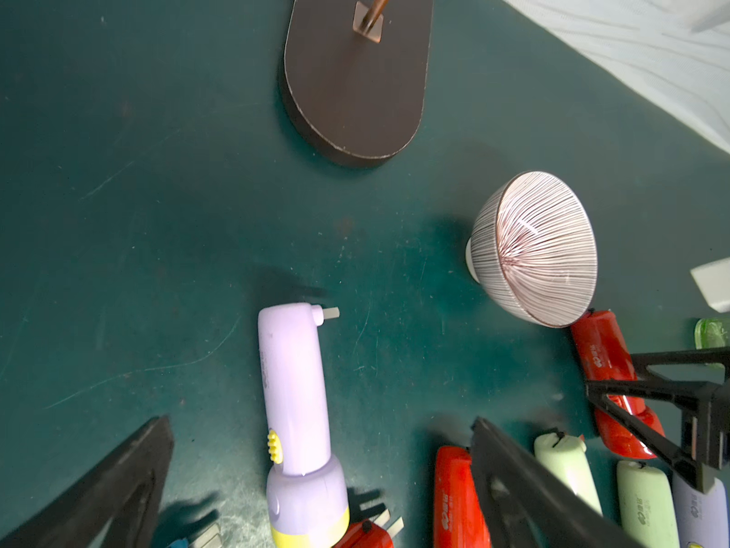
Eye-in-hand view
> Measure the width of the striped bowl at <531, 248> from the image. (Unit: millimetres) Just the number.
115
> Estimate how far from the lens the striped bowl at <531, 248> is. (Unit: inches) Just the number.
10.8
